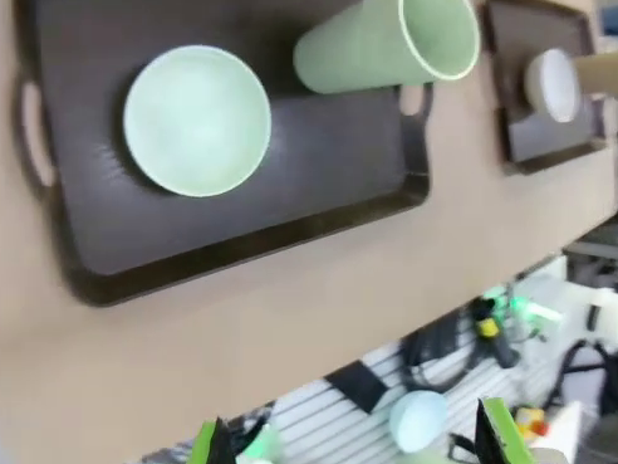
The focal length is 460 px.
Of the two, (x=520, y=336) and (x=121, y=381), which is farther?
(x=520, y=336)

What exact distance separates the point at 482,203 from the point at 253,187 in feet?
1.146

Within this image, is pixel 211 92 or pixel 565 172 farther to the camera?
pixel 565 172

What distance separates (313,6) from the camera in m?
0.426

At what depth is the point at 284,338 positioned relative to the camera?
45.7 centimetres

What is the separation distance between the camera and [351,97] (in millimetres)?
462

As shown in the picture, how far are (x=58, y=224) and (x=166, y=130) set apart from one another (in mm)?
114

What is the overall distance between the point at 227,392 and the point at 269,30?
13.91 inches

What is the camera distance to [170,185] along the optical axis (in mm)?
326

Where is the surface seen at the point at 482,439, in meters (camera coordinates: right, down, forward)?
(0.051, 0.061, 0.118)

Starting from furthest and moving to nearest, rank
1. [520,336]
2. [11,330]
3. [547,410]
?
[547,410] > [520,336] > [11,330]

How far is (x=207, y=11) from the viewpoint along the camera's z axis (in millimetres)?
372

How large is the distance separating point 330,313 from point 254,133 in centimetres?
21.6

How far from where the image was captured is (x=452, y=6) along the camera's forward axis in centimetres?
32.6

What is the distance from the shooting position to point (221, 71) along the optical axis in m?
0.349

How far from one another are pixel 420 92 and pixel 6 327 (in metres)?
0.499

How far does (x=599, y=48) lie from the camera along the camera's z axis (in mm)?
819

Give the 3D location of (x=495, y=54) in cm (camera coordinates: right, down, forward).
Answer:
(26.4, -25.6, 58.2)

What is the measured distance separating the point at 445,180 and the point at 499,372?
0.592 m

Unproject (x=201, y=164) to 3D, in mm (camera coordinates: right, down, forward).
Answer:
(-87, -56, 362)

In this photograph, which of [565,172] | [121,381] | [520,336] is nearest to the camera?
[121,381]

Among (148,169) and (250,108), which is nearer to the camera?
(148,169)

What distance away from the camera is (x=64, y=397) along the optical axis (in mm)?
343
